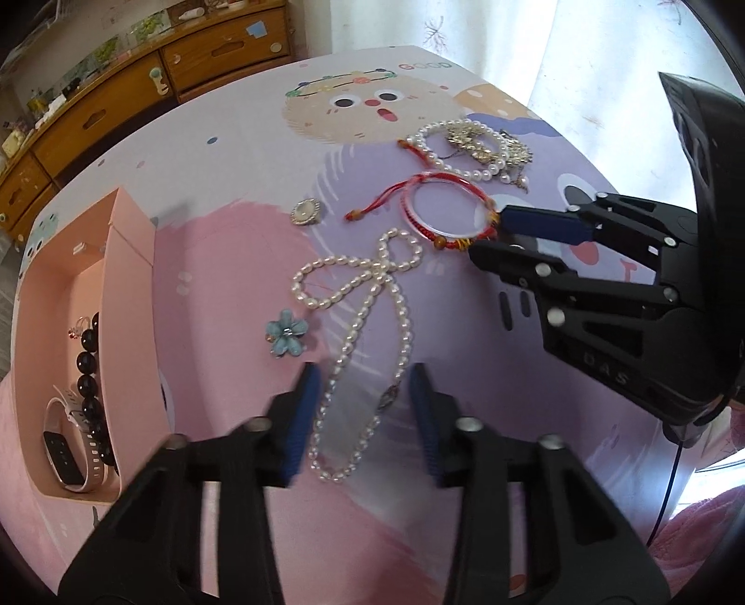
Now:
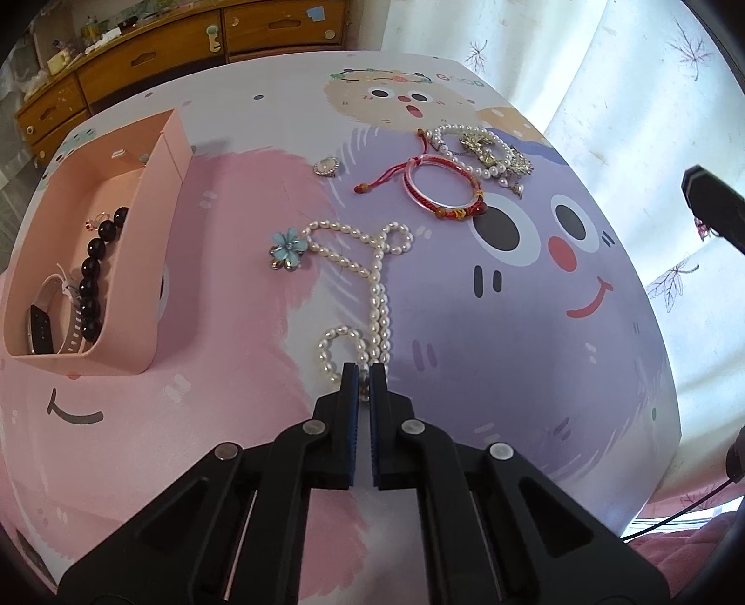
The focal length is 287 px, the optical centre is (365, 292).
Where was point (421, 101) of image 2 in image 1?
[391, 101]
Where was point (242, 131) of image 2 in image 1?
[203, 187]
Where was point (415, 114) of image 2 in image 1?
[388, 118]
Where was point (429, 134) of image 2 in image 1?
[411, 140]
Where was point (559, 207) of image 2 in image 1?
[567, 189]
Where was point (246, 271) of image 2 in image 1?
[247, 364]
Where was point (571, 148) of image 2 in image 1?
[561, 116]
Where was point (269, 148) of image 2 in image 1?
[236, 202]
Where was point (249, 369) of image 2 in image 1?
hidden
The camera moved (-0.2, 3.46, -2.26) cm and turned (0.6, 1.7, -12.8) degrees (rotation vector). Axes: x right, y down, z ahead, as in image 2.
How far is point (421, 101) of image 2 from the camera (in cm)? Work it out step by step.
Match in image 1: (391, 101)
Lens distortion: too large to triangulate
Estimated depth ≈ 25.7 cm
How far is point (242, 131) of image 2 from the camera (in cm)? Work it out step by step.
Match in image 1: (203, 187)
Lens distortion: too large to triangulate
Estimated depth ≈ 20.1 cm
